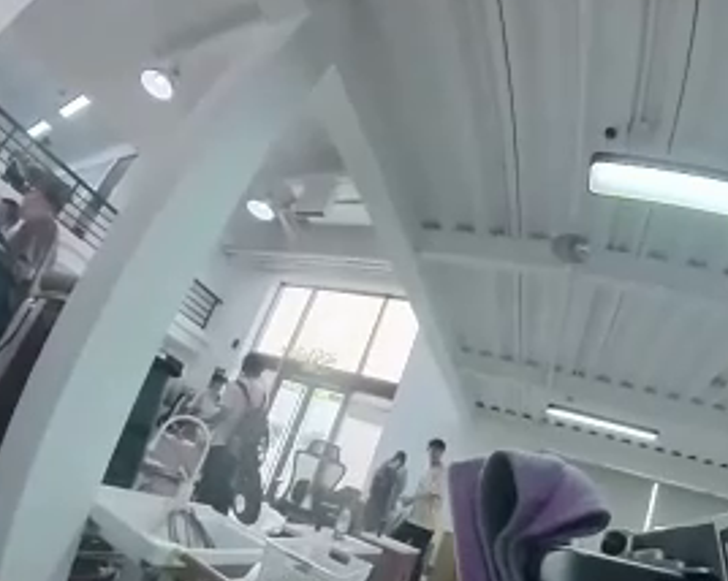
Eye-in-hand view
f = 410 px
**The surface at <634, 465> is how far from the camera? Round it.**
362 cm

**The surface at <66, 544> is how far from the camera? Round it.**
76 cm

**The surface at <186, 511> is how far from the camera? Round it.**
120 cm

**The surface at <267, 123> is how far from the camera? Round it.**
136 cm

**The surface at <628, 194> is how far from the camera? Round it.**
155 cm

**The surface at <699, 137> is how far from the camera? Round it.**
150 cm

